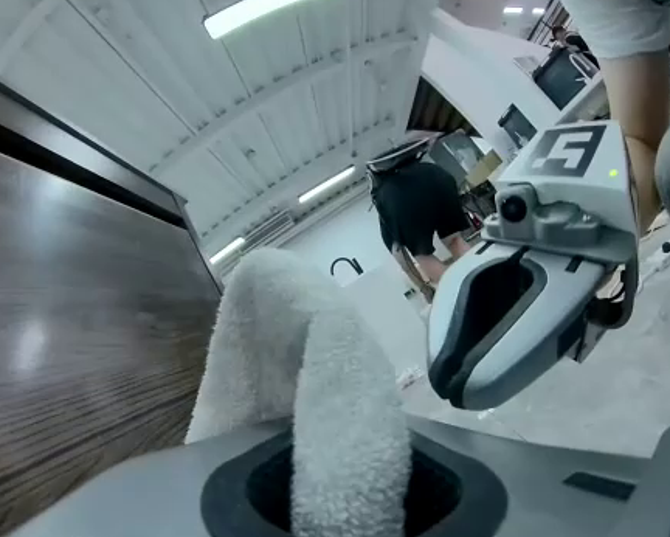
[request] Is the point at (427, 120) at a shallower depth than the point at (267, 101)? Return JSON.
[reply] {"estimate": false}
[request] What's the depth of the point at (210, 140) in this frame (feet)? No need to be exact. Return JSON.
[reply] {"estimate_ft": 8}
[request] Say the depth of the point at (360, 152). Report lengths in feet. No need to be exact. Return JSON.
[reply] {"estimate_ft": 15}
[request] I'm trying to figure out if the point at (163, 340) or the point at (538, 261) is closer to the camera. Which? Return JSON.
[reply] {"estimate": "point at (538, 261)"}
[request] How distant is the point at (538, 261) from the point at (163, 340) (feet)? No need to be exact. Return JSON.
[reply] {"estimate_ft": 1}
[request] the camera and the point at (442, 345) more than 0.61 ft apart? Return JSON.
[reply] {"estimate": false}
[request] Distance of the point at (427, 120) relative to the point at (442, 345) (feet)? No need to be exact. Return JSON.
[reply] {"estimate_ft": 18}
